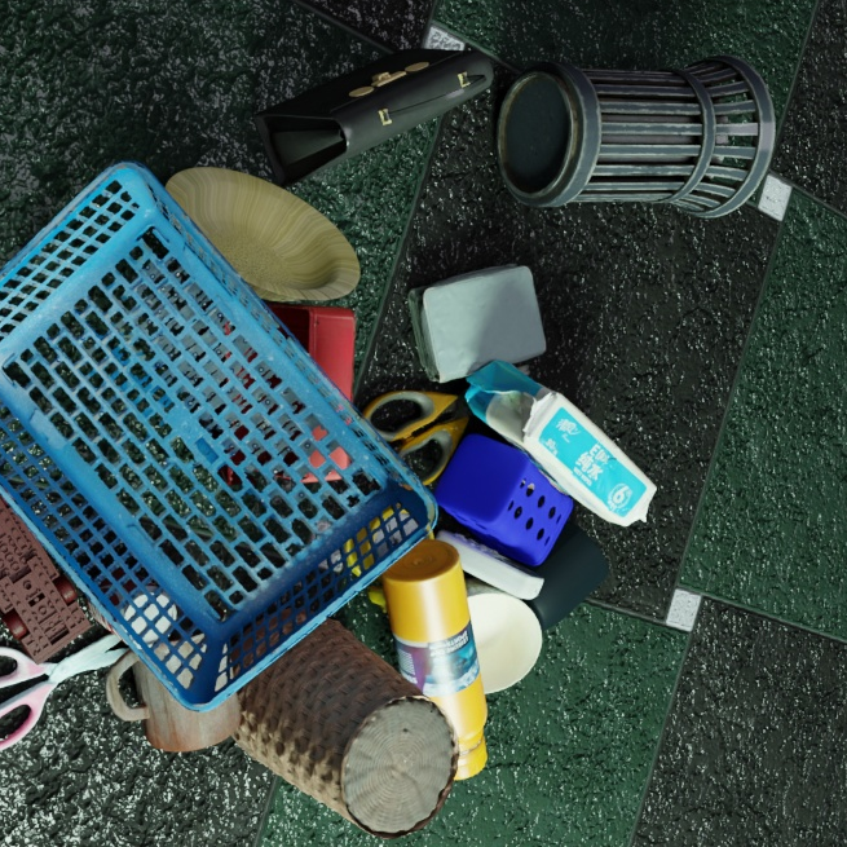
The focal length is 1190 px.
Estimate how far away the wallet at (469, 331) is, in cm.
119.3
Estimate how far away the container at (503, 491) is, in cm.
118.2
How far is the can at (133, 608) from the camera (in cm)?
102.2
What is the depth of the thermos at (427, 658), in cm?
112.7
